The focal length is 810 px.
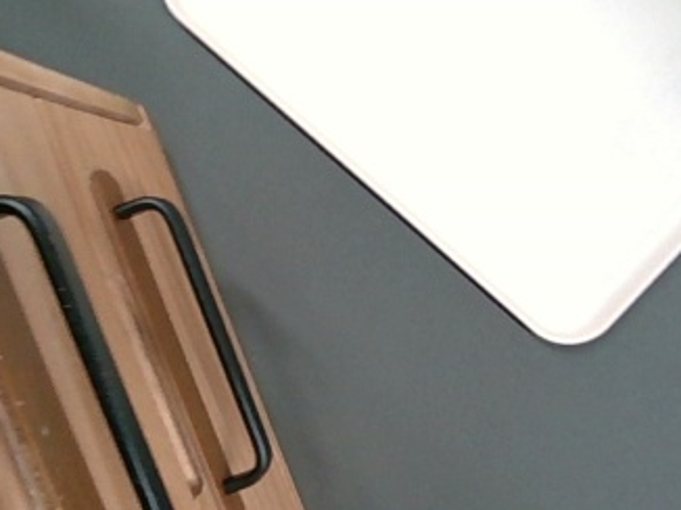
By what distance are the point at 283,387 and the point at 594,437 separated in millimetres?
216

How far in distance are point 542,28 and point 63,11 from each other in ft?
1.055

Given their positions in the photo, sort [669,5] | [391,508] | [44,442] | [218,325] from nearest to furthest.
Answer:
[44,442] → [218,325] → [669,5] → [391,508]

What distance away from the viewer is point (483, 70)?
53.1 cm

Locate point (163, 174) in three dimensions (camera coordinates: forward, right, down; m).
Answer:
(0.547, -0.118, -0.053)

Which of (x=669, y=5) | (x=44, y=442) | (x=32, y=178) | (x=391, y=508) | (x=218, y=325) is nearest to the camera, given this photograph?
(x=44, y=442)

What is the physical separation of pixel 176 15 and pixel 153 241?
0.175 meters

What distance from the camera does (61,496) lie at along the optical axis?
0.933 feet

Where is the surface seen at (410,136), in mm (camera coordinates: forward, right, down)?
(538, 46, -77)

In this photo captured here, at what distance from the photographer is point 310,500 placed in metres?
0.564

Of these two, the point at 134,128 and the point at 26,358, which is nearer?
the point at 26,358

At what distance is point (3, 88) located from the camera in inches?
14.65

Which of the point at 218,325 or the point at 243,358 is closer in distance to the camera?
the point at 218,325

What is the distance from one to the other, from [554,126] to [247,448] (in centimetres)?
28.2

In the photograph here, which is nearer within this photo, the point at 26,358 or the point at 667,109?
the point at 26,358

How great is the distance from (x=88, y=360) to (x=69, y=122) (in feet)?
0.606

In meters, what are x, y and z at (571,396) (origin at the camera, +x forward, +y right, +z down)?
(0.534, 0.156, 0.095)

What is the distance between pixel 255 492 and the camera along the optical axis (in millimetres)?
480

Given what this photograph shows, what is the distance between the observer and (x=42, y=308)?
1.071 ft

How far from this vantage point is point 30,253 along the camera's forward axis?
33.3 cm

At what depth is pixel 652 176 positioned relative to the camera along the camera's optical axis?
1.704ft

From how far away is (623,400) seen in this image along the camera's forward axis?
0.530m

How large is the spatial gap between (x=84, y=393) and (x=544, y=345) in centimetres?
31.6
